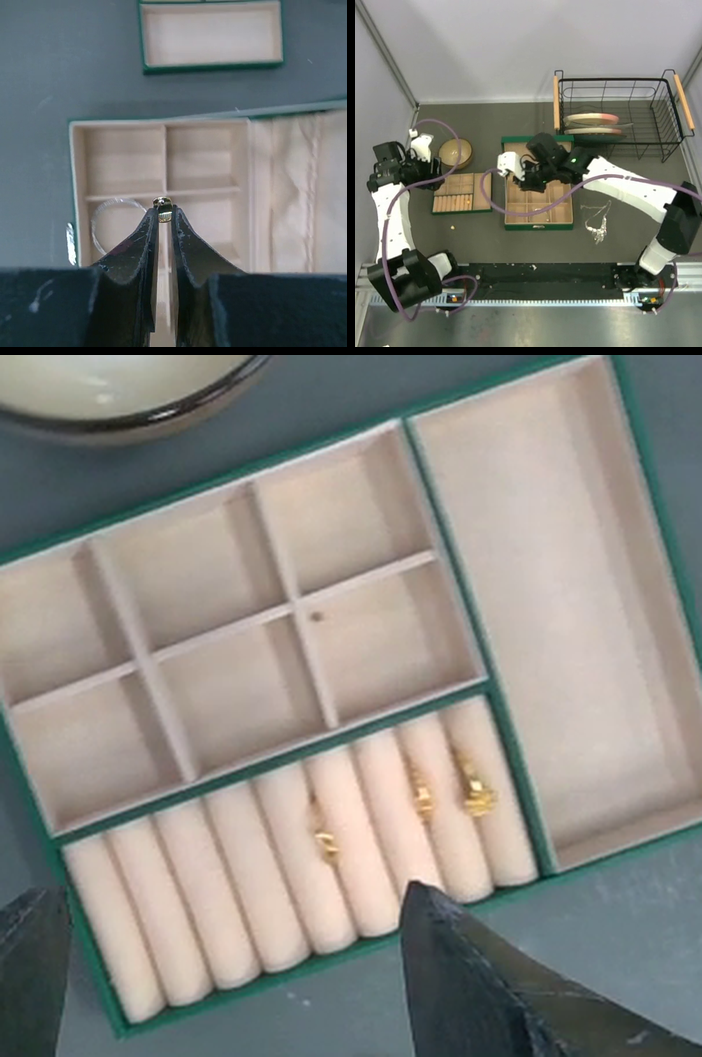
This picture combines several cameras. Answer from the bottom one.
Input: Depth to the small tray near <677, 733>, please. (Unit: cm)
Output: about 30.0 cm
Input: Measure the width of the small tray near <677, 733> from the image. (Unit: cm)
Output: about 13.4 cm
Input: Whats the length of the small tray near <677, 733>
(Unit: cm)
Output: about 21.4 cm
